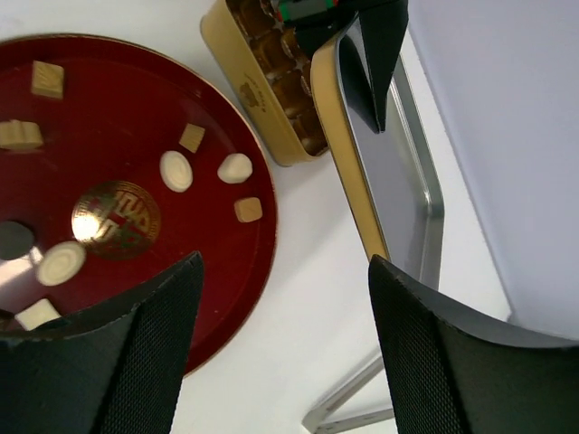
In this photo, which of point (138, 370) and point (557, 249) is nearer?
point (138, 370)

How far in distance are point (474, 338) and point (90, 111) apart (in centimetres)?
33.0

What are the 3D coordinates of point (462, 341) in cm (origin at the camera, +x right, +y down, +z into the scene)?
(3.2, 2.3, 6.6)

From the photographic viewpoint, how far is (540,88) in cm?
48.7

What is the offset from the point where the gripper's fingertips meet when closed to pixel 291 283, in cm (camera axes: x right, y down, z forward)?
(0.4, 6.0, 26.5)

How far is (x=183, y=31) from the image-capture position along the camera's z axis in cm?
34.8

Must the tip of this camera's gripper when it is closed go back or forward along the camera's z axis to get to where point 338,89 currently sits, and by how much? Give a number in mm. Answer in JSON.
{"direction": "back", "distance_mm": 20}

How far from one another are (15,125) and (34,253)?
0.10 m

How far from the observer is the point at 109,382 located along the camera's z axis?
0.233 ft

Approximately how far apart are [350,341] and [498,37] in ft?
1.53

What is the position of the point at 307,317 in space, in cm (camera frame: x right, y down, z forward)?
(2.0, 12.2, 42.6)

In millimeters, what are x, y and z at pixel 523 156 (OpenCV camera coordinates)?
(368, -95, 555)

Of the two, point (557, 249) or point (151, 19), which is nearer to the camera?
point (151, 19)

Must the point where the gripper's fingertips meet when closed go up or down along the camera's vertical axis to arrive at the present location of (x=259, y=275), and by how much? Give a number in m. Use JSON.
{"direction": "down", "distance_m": 0.044}

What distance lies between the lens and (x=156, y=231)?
328mm

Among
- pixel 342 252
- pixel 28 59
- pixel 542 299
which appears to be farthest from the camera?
pixel 542 299

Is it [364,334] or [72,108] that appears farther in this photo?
[364,334]

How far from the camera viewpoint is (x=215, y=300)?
360 mm

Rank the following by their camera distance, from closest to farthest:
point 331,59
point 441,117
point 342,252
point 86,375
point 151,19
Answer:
1. point 86,375
2. point 331,59
3. point 151,19
4. point 342,252
5. point 441,117

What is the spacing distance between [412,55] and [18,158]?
533 mm

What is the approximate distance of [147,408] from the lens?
0.09 metres

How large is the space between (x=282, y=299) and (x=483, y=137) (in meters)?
0.43

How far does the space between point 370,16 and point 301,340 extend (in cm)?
35.1

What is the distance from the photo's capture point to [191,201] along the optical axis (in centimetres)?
34.7

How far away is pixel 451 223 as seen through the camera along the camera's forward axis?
23.70 inches

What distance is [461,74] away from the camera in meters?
0.55

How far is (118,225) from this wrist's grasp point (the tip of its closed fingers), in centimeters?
21.9
